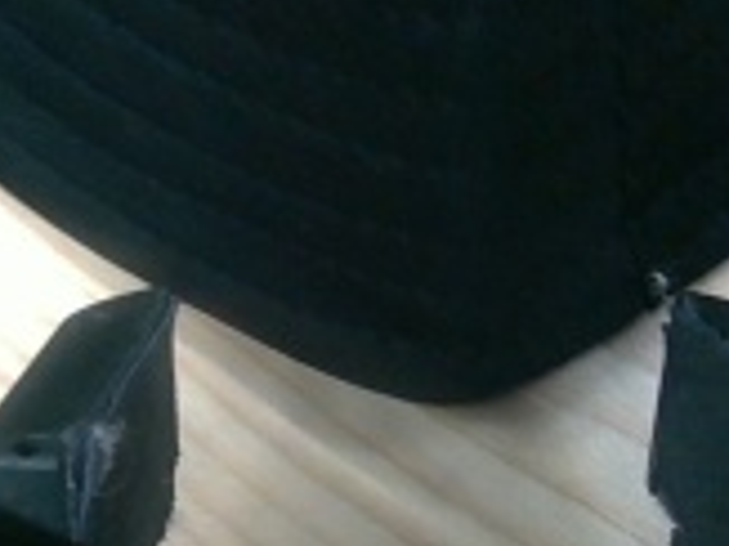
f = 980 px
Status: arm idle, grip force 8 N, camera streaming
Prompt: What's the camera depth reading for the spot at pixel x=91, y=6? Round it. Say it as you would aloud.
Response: fifteen centimetres

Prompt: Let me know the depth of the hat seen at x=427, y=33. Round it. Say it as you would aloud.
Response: fourteen centimetres

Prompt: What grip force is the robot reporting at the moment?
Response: The reported grip force is 8 N.

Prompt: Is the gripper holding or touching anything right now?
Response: Its fingertips meet the edge of a black item with curved ridges, but it's not clear that they have a grip on it.

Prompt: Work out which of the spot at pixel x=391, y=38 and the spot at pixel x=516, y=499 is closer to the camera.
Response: the spot at pixel x=516, y=499

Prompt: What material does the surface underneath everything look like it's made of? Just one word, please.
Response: Wood

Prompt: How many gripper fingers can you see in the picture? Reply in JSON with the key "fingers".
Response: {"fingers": 2}

